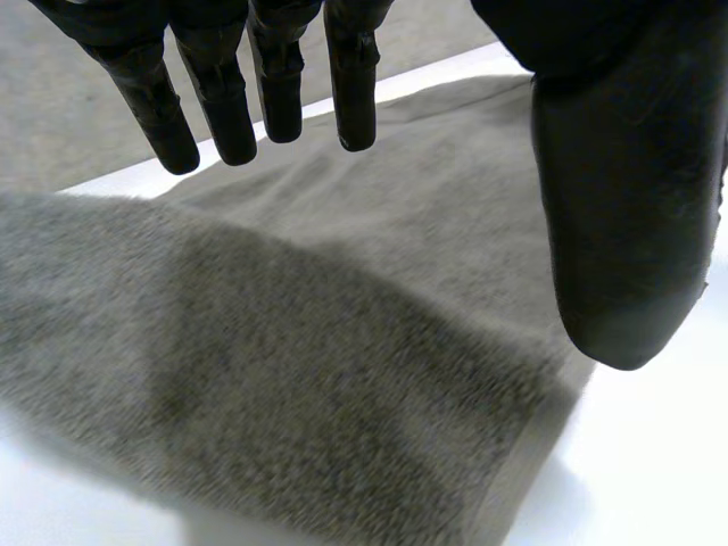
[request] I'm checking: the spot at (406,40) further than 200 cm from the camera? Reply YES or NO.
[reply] NO
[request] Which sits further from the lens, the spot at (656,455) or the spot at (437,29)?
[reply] the spot at (437,29)
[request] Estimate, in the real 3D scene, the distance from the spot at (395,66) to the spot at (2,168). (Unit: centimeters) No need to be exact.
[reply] 62 cm
